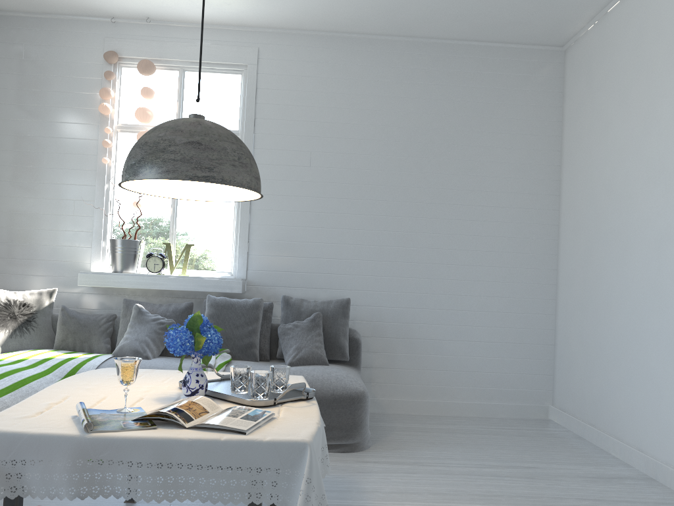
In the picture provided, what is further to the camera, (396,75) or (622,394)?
(396,75)

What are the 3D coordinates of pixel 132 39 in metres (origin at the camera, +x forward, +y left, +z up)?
(5.67, 1.98, 2.18)

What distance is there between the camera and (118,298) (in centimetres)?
559

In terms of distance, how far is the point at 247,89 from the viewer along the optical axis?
224 inches

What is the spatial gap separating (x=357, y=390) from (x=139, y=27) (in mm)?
4068

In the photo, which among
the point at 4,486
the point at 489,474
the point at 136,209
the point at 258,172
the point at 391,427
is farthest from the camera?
the point at 136,209

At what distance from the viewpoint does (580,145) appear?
539cm

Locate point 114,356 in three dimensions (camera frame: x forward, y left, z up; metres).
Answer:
(4.74, 1.81, -0.75)

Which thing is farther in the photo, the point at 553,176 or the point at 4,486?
the point at 553,176

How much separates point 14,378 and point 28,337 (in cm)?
127

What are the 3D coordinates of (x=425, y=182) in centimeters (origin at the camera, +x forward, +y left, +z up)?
(574, -87, 79)

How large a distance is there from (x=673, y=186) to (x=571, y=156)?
5.52 feet

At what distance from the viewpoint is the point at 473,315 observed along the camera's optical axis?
573 centimetres

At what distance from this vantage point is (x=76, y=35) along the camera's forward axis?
5.65 meters

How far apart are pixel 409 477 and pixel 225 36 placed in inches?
172

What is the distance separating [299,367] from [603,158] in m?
3.09

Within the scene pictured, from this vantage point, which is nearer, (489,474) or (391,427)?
(489,474)

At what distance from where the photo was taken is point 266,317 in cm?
521

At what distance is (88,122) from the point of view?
18.5 feet

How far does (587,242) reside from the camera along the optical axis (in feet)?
16.9

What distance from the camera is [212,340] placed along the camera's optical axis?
7.98ft

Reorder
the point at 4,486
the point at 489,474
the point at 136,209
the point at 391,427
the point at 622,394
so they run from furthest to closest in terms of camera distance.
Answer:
the point at 136,209, the point at 391,427, the point at 622,394, the point at 489,474, the point at 4,486

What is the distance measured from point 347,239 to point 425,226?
2.56ft
